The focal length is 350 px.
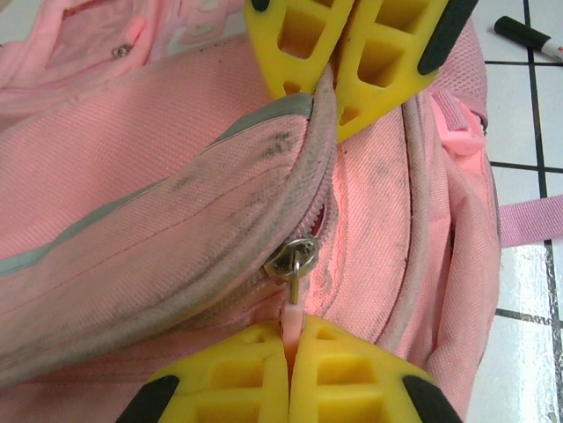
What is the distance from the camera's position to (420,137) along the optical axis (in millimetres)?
125

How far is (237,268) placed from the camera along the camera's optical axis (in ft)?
0.277

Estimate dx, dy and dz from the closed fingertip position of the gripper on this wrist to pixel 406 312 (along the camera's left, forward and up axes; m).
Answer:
(-0.038, 0.014, 0.003)

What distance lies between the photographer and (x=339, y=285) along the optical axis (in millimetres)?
105

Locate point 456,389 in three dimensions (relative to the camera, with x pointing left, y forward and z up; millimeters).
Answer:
(-57, 111, -57)

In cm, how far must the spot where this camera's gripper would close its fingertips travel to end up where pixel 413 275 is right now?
4.7

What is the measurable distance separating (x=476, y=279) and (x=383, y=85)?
82 millimetres

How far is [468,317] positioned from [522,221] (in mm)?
123

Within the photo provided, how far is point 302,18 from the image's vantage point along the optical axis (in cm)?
8.6

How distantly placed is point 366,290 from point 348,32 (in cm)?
7.2

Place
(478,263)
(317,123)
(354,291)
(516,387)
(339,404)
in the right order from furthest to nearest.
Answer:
(516,387)
(478,263)
(354,291)
(317,123)
(339,404)

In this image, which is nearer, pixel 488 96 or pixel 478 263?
pixel 478 263

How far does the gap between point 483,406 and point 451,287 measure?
0.288 ft

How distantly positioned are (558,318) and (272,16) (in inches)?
8.15

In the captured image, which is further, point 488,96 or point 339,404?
point 488,96

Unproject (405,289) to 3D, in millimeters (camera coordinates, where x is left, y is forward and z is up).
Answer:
(-40, 109, -24)

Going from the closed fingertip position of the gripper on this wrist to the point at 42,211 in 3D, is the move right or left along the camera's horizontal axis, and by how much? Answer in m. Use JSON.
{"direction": "left", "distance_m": 0.123}

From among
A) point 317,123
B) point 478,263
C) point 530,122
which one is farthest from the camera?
point 530,122

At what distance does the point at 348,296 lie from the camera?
0.345ft

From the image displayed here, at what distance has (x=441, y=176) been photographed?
0.487ft

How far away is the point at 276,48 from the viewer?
0.299ft

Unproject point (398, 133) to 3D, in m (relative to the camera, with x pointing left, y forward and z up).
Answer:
(-0.042, 0.125, 0.029)

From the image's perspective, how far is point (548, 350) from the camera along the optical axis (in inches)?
6.98

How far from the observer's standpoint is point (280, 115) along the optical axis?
0.301 ft

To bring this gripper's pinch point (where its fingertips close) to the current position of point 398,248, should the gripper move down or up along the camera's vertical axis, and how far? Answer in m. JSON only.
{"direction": "up", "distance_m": 0.023}

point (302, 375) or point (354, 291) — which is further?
point (354, 291)

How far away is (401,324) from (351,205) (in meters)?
0.040
